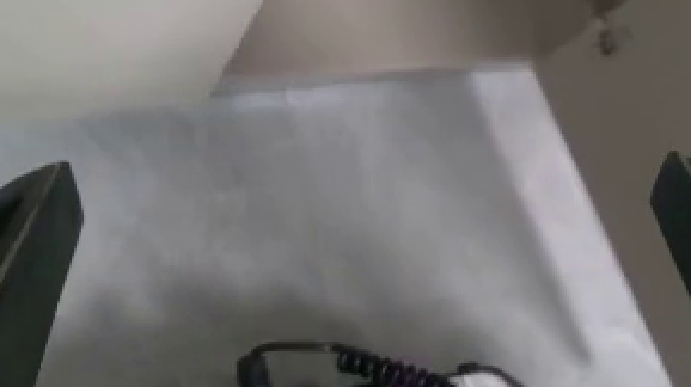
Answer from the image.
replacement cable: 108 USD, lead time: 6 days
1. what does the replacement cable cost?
The replacement cable costs 108 USD.
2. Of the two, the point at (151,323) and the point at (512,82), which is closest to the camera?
point at (151,323)
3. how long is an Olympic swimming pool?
An Olympic swimming pool is 50 metres long.
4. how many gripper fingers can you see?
Two
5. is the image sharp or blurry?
Blurry and soft overall
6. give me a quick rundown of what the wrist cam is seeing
A pale grey surface fills most of the view, with a dark gripper finger at the left and right edges. A black coiled cable shows at the bottom, and a large off-white shape covers the top left. The area at the top and right is a dull beige-brown.
